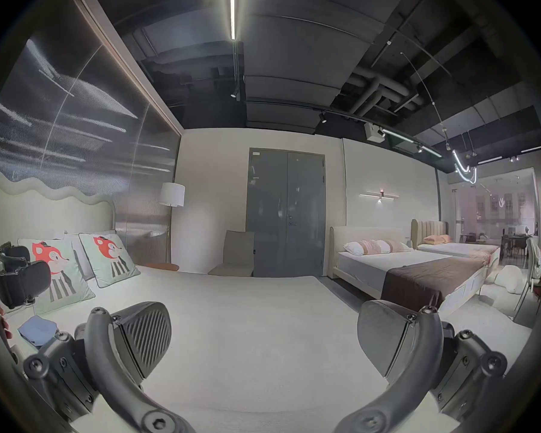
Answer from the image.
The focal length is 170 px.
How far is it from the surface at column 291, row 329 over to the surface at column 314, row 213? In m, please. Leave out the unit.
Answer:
2.59
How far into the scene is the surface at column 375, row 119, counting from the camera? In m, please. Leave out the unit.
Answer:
3.20
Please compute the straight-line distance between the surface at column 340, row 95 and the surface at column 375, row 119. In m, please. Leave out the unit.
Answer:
1.10
